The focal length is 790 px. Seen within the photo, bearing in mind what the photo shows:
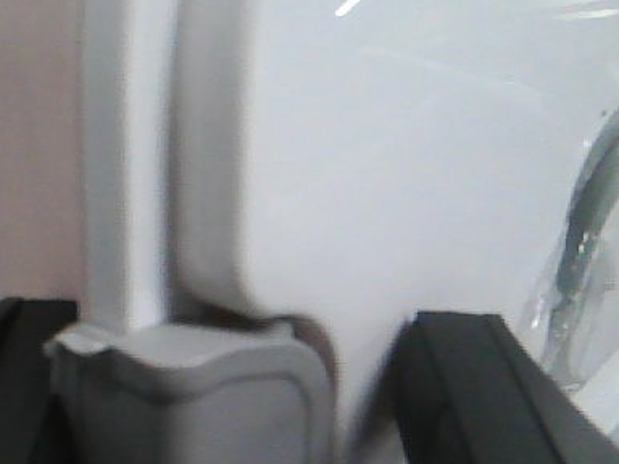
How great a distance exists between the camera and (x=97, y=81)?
0.08 m

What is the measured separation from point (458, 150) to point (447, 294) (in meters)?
0.02

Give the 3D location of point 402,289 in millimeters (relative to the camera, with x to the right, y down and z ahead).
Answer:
(13, 8, 113)

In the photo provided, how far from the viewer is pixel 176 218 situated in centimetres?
8.8

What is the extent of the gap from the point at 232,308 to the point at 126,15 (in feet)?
0.11

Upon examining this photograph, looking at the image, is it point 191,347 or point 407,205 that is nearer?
point 191,347

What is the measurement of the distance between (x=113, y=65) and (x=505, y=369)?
5.9cm

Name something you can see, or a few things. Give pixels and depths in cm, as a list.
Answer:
- grey latch (194, 451): 8.6 cm
- white bin (386, 113): 10.0 cm

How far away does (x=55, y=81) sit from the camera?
87 millimetres

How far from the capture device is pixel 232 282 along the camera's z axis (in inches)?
3.49

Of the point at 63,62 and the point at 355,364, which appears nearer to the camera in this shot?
the point at 63,62

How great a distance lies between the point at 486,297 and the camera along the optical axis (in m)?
0.14

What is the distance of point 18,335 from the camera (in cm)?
9.6

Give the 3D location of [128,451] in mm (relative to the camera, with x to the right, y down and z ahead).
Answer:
(-20, 24, 87)

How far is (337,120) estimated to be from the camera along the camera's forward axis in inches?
3.67

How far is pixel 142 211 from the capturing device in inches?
3.43

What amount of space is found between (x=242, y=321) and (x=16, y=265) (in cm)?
3.5
